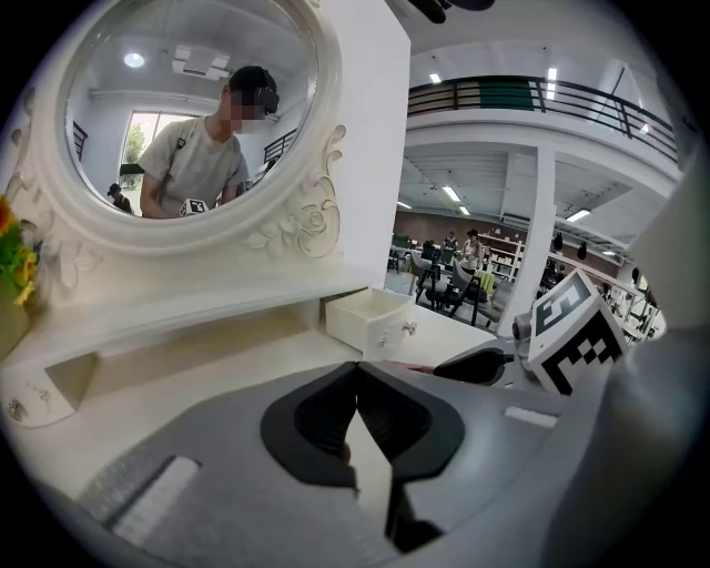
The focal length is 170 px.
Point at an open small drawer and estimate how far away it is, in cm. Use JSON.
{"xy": [372, 323], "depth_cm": 20.6}
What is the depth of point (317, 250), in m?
0.36
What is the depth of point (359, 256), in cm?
51.4
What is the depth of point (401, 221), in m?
4.86
